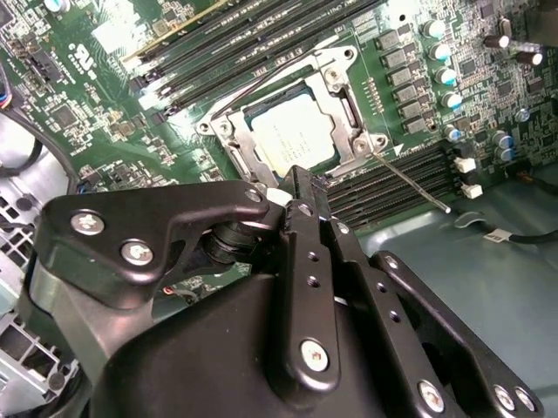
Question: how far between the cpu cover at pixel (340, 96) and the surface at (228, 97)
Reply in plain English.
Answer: The estimated distance from the surface at (228, 97) to the cpu cover at pixel (340, 96) is 0.07 meters.

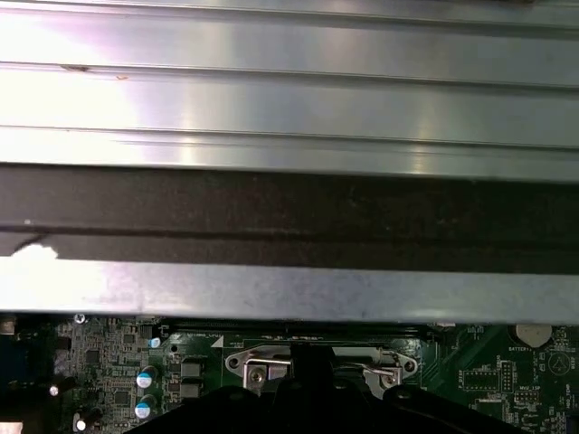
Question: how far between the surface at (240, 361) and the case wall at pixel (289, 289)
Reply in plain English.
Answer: The estimated distance from the case wall at pixel (289, 289) to the surface at (240, 361) is 0.16 meters.

